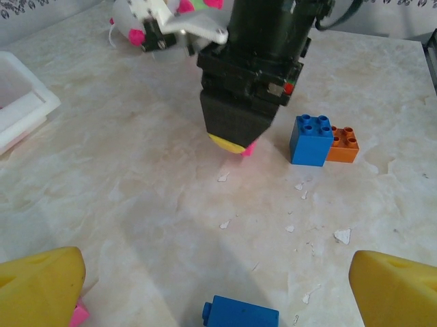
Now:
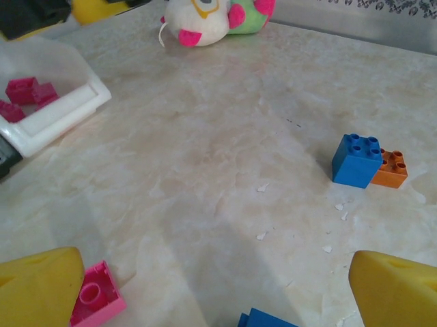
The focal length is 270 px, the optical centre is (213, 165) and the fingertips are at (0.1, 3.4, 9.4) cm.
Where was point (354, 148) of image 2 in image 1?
[306, 127]
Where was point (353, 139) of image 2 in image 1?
[304, 120]
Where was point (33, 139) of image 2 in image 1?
out of view
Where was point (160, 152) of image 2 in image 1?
[118, 154]
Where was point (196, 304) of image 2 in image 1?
[162, 301]
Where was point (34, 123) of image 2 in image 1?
out of view
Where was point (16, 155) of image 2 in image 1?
out of view
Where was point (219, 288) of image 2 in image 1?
[185, 282]
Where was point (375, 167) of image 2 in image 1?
[327, 145]
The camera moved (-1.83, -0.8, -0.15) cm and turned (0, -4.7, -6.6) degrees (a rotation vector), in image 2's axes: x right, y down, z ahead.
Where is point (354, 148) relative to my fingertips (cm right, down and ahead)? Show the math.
In image 1: (306, 127)
Lens distortion: small
With the camera's turn undone = (306, 127) rotated by (0, 4.7, 6.6) degrees = (335, 138)
Parallax in x = 335 - 354 = -19 px
Pixels from centre = 335 - 213 = 122 px
Depth = (focal length * move right - pixels from centre * move ahead) / parallax = (270 * (-1.83) - 122 * (-0.15)) / (-19) = (-494.1 - (-18.3)) / (-19) = -475.8 / (-19) = 25.0 cm
Right of the camera ~ 13.1 cm
Down from the camera ~ -1.7 cm
Offset = (right, down, depth) - fingertips = (13.1, -1.7, 25.0) - (0.1, 3.4, 9.4) = (13.0, -5.1, 15.6) cm
Is that point where the fingertips would close? no
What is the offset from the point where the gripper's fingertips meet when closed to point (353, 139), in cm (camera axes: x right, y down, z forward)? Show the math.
In image 1: (304, 120)
Lens distortion: small
With the camera's turn undone = (304, 120) rotated by (0, 4.7, 6.6) degrees = (334, 131)
Parallax in x = 334 - 353 = -19 px
Pixels from centre = 334 - 213 = 121 px
Depth = (focal length * move right - pixels from centre * move ahead) / parallax = (270 * (-1.83) - 121 * (-0.15)) / (-19) = (-494.1 - (-18.15)) / (-19) = -475.95 / (-19) = 25.1 cm
Right of the camera = (x - centre x) * depth / focal length = (353 - 213) * 25.1 / 270 = 13.0 cm
Down from the camera = (y - centre y) * depth / focal length = (139 - 165) * 25.1 / 270 = -2.4 cm
Offset = (right, down, depth) - fingertips = (13.0, -2.4, 25.1) - (0.1, 3.4, 9.4) = (12.9, -5.8, 15.7) cm
Is that point where the fingertips would close? no
